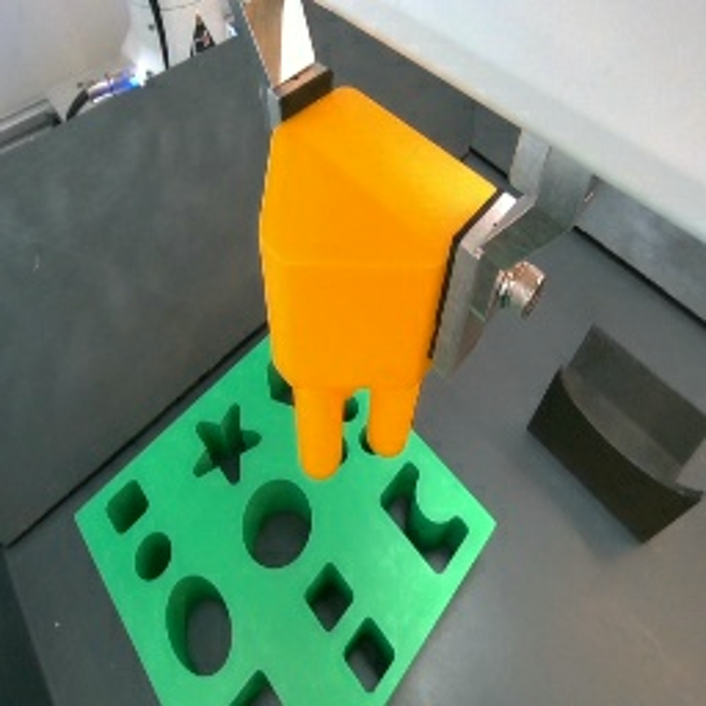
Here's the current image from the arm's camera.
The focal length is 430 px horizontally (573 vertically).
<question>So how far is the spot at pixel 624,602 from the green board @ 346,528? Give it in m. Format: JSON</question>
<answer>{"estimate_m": 0.24}</answer>
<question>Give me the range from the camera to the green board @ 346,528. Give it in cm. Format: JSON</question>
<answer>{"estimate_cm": 33}</answer>
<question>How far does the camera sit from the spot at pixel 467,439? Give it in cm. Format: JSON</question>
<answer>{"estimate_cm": 42}</answer>
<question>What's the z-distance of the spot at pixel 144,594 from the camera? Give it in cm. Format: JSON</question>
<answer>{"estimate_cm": 31}</answer>
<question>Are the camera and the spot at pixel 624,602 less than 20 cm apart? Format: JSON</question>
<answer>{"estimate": false}</answer>
